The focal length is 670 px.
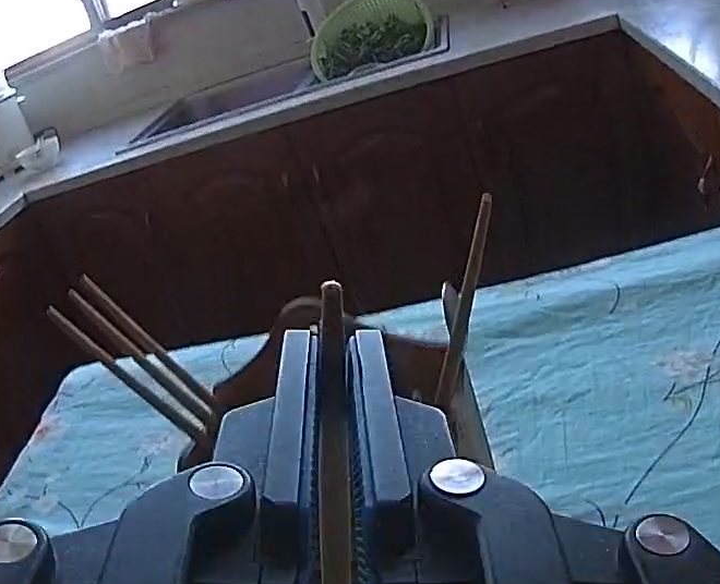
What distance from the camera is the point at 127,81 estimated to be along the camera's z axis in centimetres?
179.6

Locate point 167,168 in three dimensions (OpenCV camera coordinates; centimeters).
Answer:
(-39.8, -25.0, 133.3)

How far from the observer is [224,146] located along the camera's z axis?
1291 millimetres

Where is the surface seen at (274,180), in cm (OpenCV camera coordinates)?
(-17.0, -22.1, 131.5)

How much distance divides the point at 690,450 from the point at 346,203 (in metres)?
1.018

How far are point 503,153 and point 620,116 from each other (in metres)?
0.232

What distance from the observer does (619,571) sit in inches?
2.87

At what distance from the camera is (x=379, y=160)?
1.260 meters

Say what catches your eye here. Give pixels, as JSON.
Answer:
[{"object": "wooden chopstick", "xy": [336, 519]}]

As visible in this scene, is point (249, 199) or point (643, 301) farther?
point (249, 199)

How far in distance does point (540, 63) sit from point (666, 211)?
1.139 ft

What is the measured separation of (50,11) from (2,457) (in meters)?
1.393

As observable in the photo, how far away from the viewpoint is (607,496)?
0.362m

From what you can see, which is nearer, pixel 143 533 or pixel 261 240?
pixel 143 533

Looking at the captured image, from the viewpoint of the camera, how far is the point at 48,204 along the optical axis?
4.664ft

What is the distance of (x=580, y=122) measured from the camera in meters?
1.158

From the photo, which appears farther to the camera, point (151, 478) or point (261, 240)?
point (261, 240)

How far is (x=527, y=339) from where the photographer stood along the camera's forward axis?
0.507 metres
